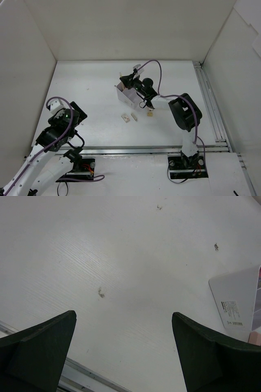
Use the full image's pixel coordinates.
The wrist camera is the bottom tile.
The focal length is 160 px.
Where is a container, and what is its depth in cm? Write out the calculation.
Location: (239, 304)
Opposite edges: (234, 272), (250, 331)
Size in pixels = √((250 - 234)² + (331 - 272)²) = 61 px
Physical size ≈ 13.9 cm
Depth = focal length · physical size / size in pixels = 160 · 13.9 / 61 = 36.5 cm
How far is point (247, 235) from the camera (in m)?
0.495
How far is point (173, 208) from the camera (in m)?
0.420
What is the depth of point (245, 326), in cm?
36.8
